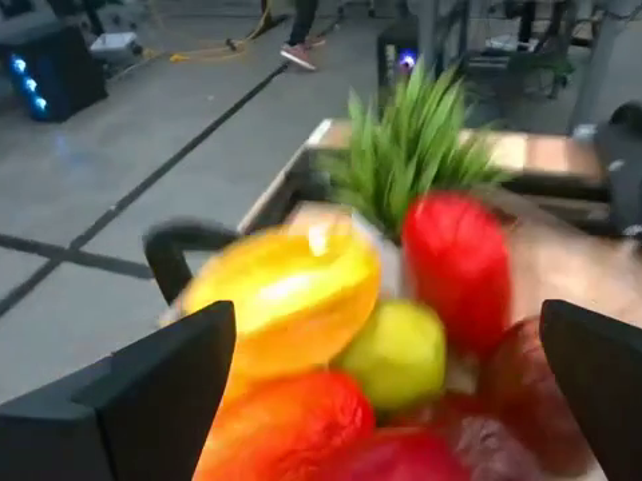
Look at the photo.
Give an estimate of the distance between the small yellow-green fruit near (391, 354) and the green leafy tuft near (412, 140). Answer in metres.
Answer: 0.126 m
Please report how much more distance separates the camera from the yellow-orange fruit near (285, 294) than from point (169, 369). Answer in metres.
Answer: 0.116 m
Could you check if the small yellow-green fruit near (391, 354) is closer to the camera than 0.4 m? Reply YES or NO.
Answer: YES
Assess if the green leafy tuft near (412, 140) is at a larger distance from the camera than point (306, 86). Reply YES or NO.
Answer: NO
